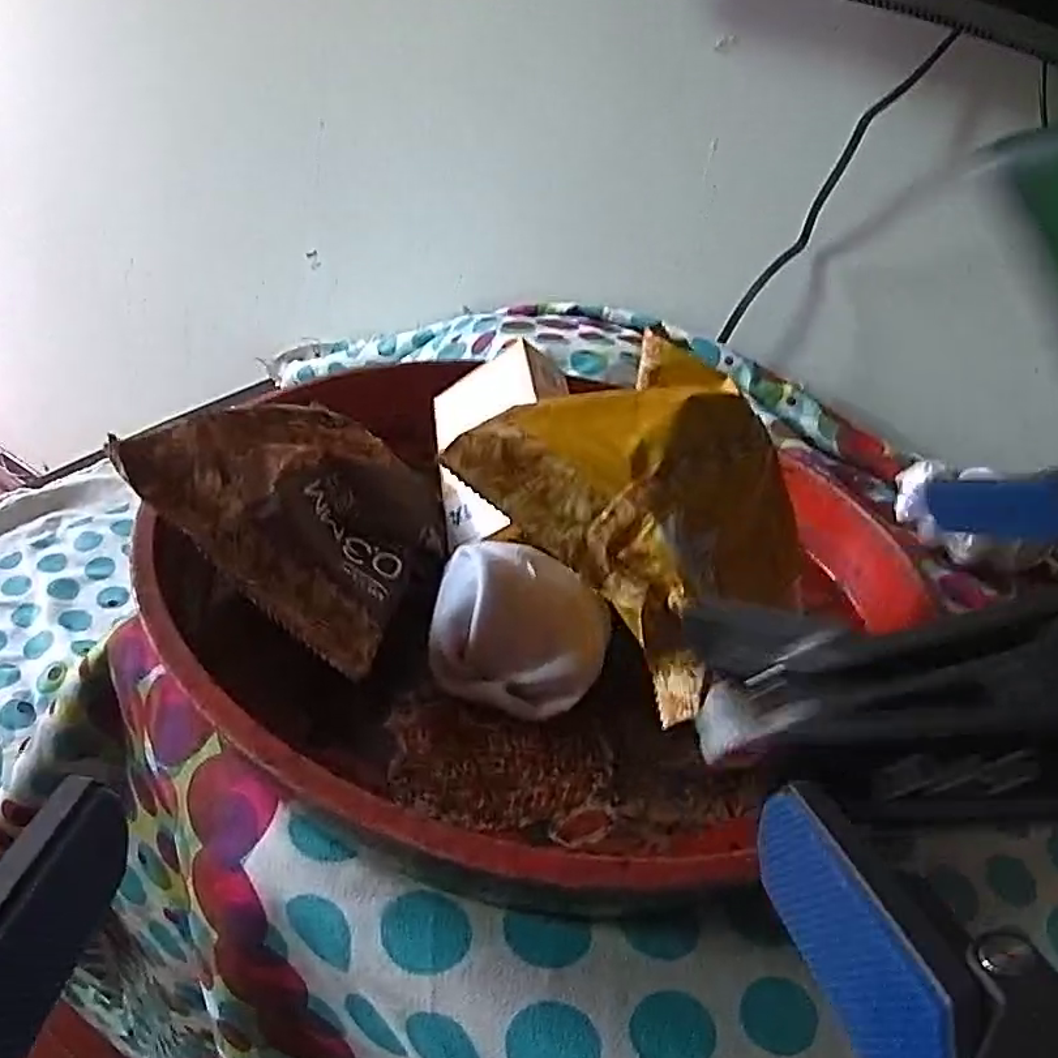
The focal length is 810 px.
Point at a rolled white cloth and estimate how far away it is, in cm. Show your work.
Location: (521, 641)
Endpoints: (435, 603), (605, 659)
Span in pixels = sqrt((605 - 435)**2 + (659 - 603)**2) = 179 px
Actual span ~ 6.0 cm
Distance = focal length * actual span / span in pixels = 810 * 6.0 / 179 = 27.2 cm
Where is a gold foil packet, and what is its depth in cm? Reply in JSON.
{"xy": [651, 497], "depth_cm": 23.0}
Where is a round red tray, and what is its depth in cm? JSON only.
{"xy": [716, 869], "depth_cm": 17.7}
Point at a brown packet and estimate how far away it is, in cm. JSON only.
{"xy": [299, 536], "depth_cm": 26.7}
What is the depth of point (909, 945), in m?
0.067
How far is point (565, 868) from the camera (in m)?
0.176
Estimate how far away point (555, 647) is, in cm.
25.9
